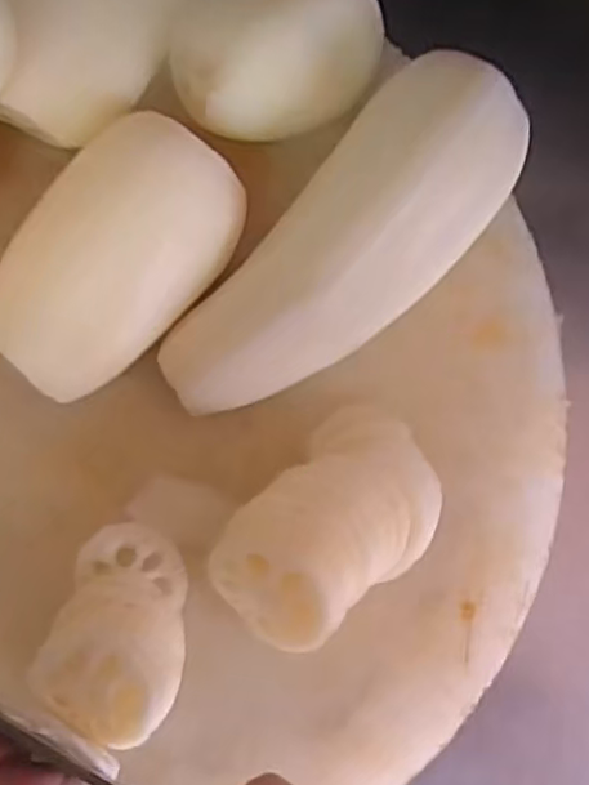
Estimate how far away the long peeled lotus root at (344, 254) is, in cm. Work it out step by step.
Endpoints: (493, 65), (195, 414)
True span: about 20.7 cm
Apparent span = sqrt((493 - 195)^2 + (414 - 65)^2) = 459 px
Focal length: about 860 px
Distance = focal length * true span / apparent span = 860 * 20.7 / 459 = 38.8 cm
